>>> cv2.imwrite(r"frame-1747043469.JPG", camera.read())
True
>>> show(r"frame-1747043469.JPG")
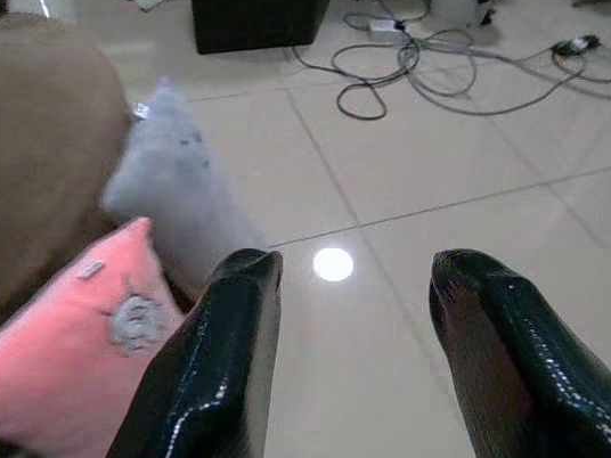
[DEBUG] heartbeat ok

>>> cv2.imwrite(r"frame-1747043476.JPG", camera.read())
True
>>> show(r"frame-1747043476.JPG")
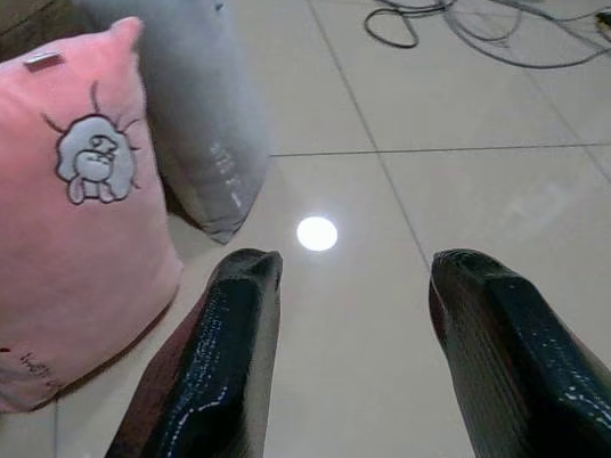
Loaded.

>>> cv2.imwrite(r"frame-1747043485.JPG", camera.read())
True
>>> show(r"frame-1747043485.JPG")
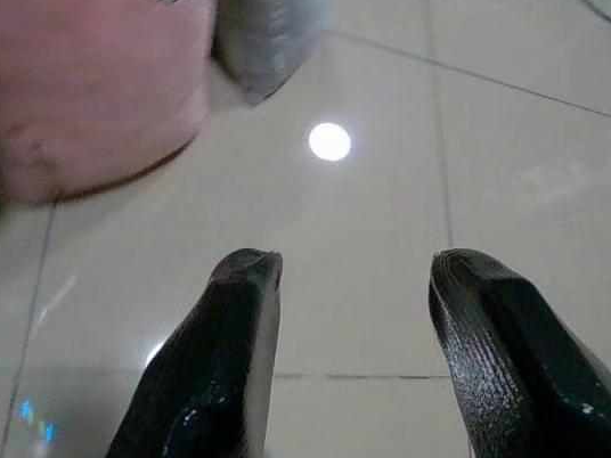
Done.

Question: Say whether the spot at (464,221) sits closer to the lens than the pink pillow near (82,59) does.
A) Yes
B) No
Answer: B) No

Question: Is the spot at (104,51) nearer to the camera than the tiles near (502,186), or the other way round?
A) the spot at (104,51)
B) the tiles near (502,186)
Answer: A) the spot at (104,51)

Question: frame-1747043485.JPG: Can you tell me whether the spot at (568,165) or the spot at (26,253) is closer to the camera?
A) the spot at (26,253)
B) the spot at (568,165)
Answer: A) the spot at (26,253)

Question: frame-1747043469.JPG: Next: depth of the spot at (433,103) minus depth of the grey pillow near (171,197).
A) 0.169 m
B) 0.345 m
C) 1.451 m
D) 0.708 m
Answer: D) 0.708 m

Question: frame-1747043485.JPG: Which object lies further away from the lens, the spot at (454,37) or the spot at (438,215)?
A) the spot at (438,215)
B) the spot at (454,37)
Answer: B) the spot at (454,37)

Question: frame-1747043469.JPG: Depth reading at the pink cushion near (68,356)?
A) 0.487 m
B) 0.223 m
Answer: A) 0.487 m

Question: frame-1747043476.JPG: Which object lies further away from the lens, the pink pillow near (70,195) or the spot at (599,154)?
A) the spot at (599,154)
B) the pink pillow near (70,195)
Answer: A) the spot at (599,154)

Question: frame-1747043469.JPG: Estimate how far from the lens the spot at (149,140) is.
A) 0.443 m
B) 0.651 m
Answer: B) 0.651 m

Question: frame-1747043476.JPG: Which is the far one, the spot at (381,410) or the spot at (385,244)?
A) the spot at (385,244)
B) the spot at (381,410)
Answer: A) the spot at (385,244)

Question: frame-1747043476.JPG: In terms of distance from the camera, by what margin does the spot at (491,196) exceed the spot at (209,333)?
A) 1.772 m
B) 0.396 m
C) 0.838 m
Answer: C) 0.838 m

